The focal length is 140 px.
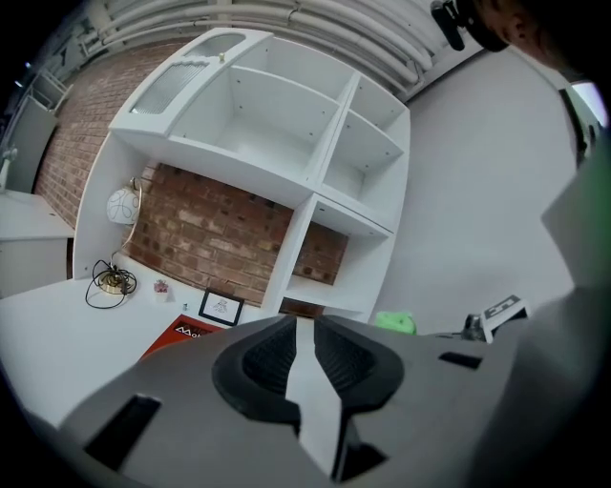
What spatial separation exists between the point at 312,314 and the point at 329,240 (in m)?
0.375

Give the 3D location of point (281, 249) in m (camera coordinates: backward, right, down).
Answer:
(-0.518, -0.086, 0.020)

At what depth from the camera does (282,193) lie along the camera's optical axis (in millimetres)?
428

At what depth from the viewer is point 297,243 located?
333 millimetres

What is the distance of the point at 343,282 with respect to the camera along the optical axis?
0.557 meters

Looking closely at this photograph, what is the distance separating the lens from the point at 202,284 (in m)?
0.540

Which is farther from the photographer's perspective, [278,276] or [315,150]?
[315,150]

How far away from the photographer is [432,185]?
2.023 feet

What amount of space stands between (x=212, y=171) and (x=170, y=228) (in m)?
0.343

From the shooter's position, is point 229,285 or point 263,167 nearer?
point 263,167

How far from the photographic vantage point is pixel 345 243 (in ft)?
2.327

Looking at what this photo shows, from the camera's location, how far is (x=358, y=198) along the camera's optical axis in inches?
25.36

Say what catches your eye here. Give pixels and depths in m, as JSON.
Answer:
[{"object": "cloth", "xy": [397, 321], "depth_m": 0.175}]

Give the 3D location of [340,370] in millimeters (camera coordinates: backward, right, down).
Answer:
(-70, 22, 78)

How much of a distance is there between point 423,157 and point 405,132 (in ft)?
1.454

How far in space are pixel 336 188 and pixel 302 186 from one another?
0.340 metres

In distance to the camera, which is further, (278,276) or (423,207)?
(423,207)

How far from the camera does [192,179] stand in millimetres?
505
